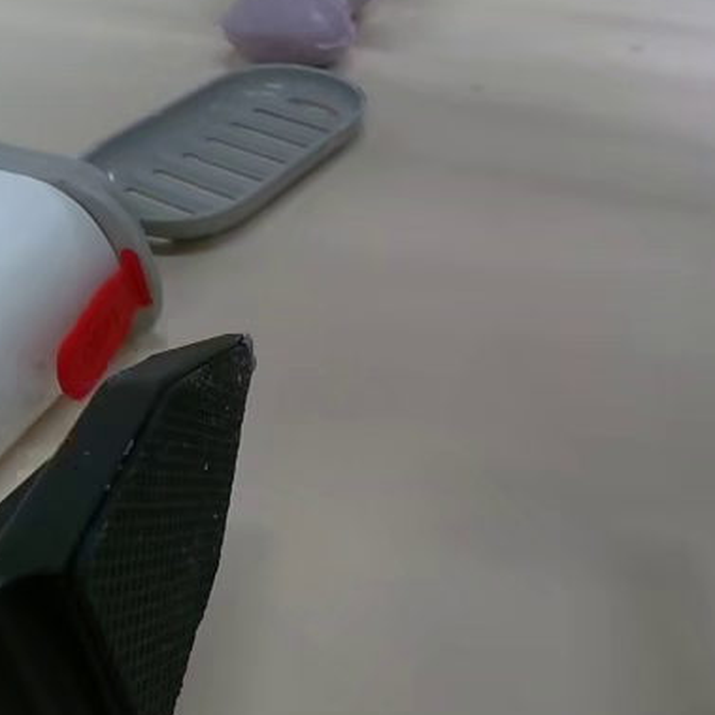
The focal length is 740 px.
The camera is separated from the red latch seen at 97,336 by 5.6 in.
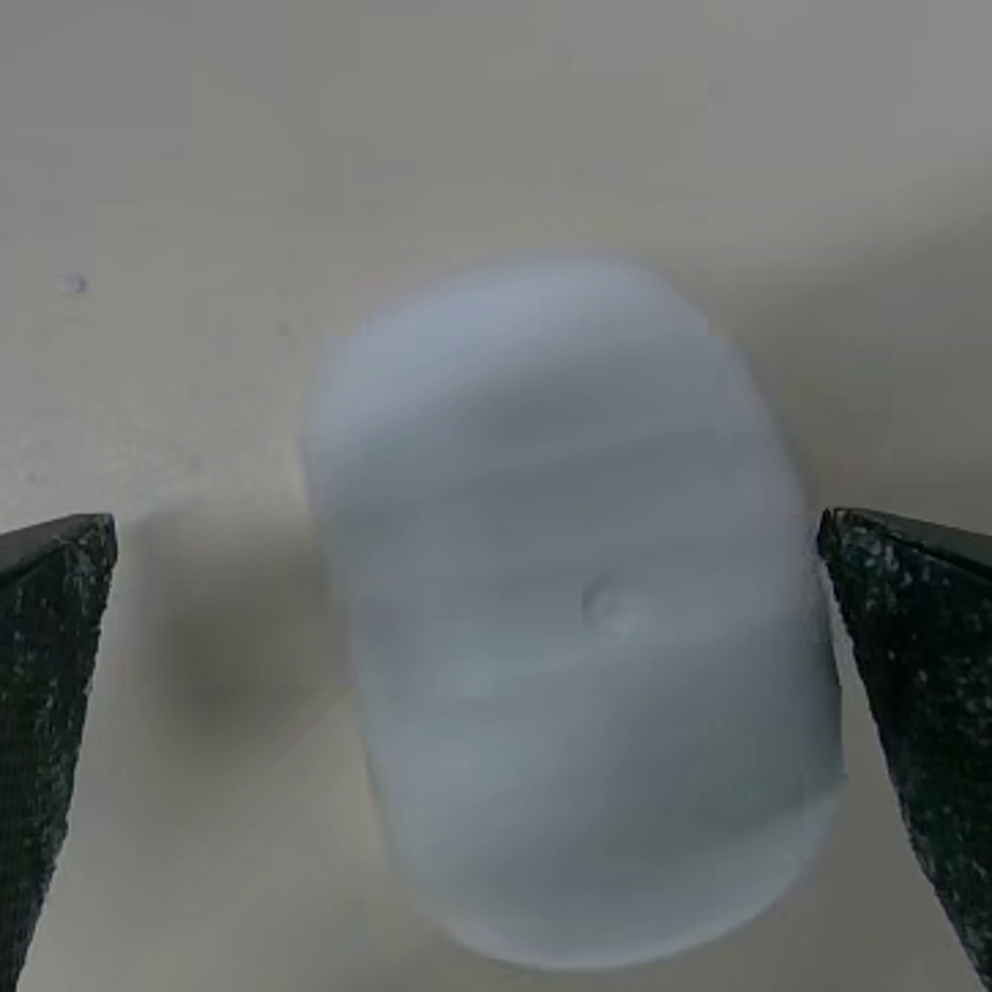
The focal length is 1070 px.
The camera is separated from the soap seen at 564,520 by 3.6 in.
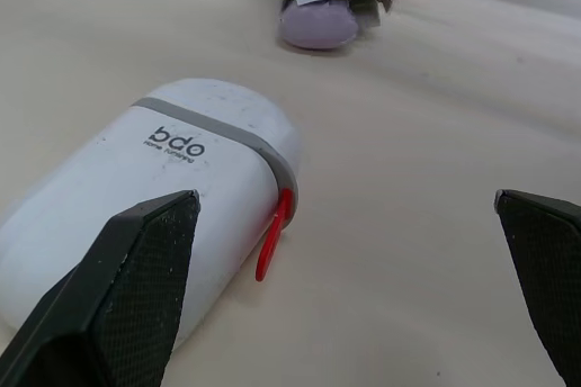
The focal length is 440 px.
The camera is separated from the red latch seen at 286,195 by 5.7 in.
